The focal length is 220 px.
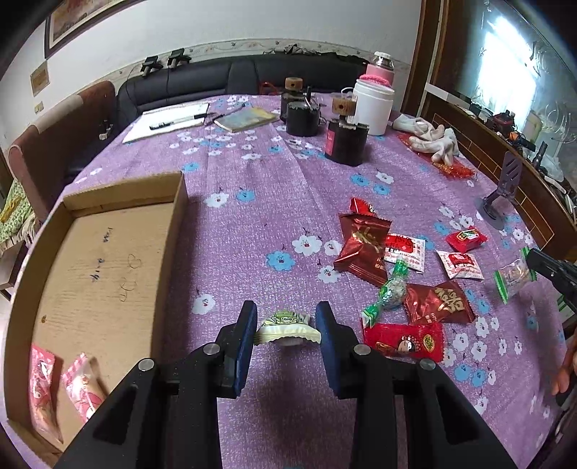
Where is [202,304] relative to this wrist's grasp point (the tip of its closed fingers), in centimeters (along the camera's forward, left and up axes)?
(3.0, 6.4, -0.9)

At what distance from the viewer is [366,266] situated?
0.18 meters

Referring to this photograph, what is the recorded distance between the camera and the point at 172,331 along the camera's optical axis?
0.14 m

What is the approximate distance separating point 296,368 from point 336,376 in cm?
7.6

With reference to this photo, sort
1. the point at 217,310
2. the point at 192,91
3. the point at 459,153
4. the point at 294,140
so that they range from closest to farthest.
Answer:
1. the point at 217,310
2. the point at 294,140
3. the point at 459,153
4. the point at 192,91

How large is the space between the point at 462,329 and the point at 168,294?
265 millimetres

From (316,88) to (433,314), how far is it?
1465mm

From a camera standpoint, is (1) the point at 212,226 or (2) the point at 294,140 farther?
(2) the point at 294,140

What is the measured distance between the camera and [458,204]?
0.25m

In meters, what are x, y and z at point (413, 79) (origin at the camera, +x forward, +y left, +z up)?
(1.014, -0.905, 1.189)

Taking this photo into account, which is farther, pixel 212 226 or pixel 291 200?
pixel 291 200

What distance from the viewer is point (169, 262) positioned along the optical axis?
16.3cm

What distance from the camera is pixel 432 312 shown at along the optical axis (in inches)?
5.75

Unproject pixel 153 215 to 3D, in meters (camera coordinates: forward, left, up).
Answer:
(0.213, 0.147, 0.037)

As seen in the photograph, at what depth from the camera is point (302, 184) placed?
25.2 centimetres

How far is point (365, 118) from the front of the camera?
0.36 m

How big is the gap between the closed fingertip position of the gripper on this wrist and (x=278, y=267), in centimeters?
6.0

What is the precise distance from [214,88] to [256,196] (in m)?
1.27

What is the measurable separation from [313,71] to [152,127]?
1.19m

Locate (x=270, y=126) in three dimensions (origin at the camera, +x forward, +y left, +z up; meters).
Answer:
(0.374, 0.028, 0.233)

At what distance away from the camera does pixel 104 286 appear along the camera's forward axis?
154 mm

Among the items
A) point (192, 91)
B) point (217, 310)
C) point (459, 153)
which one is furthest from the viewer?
point (192, 91)

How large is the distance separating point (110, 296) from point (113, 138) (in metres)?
1.41

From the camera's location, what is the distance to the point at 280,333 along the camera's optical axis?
0.369ft

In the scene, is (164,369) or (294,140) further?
(294,140)

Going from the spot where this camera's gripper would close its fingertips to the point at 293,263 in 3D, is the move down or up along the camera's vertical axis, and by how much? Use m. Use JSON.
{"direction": "up", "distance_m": 0.022}

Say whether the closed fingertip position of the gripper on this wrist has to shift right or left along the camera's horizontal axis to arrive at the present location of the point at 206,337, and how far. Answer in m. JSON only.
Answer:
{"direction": "left", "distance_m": 0.057}
